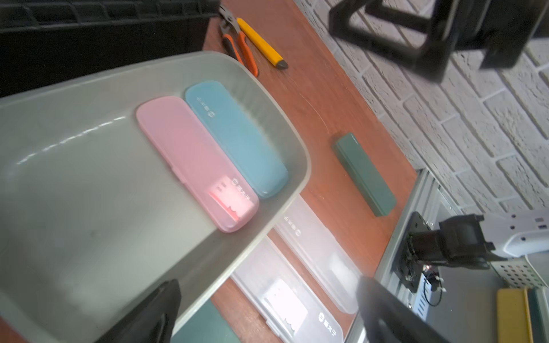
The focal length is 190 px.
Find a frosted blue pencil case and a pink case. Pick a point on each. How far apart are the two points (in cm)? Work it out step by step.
Frosted blue pencil case: pixel (237, 135), depth ≈ 33.0 cm
Pink case: pixel (170, 124), depth ≈ 28.2 cm
Offset across the image ≈ 9.0 cm
Depth offset = 33.0 − 28.2 = 4.8 cm
Total distance = √(offset across the image² + depth offset²) = √(9.0² + 4.8²) = 10.2 cm
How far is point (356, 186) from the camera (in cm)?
45.4
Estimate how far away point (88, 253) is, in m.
0.206
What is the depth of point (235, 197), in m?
0.288
